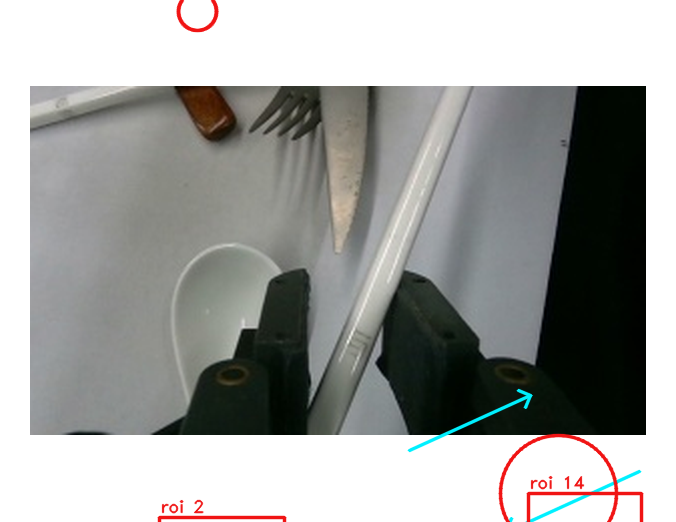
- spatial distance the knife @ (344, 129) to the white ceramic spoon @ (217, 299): 78 mm
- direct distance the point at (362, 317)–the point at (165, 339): 104 mm
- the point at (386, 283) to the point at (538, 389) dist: 31 mm
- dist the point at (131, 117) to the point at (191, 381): 117 mm
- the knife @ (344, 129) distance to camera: 164 mm
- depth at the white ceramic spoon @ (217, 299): 147 mm
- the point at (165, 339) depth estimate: 158 mm
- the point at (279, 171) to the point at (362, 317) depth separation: 93 mm
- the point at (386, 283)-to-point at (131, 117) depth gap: 99 mm
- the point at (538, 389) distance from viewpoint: 67 mm
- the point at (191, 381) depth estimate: 143 mm
